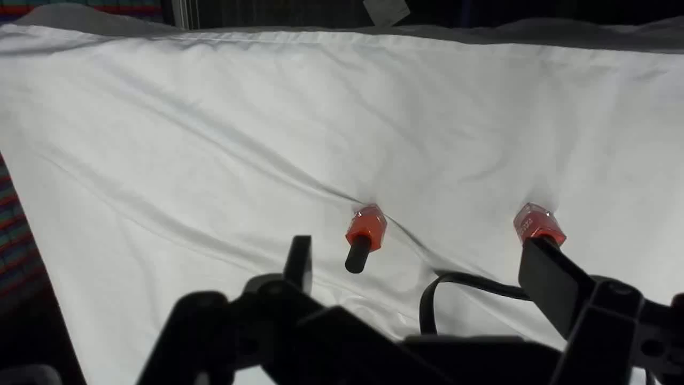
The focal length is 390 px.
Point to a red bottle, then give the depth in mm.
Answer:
(367, 227), 370 mm

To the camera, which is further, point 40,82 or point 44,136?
point 44,136

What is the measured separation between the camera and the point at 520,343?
96mm

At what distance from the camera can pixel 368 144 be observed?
1.227ft

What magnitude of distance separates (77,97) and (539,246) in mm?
463

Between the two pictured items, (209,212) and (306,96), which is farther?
(209,212)

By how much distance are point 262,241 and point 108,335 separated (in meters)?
0.319

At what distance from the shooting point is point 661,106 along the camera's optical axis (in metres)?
0.311

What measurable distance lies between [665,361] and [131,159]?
469 millimetres

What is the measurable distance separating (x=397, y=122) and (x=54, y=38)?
358mm

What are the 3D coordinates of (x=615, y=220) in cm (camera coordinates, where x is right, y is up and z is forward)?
(24.7, -2.3, 35.7)

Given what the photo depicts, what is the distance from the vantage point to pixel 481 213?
14.99 inches

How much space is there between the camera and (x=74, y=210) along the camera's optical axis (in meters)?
0.487

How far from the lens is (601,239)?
1.205 ft

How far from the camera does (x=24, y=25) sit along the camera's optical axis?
0.403 metres

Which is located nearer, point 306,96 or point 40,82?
point 306,96

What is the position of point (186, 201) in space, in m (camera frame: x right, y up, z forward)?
(-0.179, -0.007, 0.444)

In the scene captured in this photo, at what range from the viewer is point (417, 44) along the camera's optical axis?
1.079ft
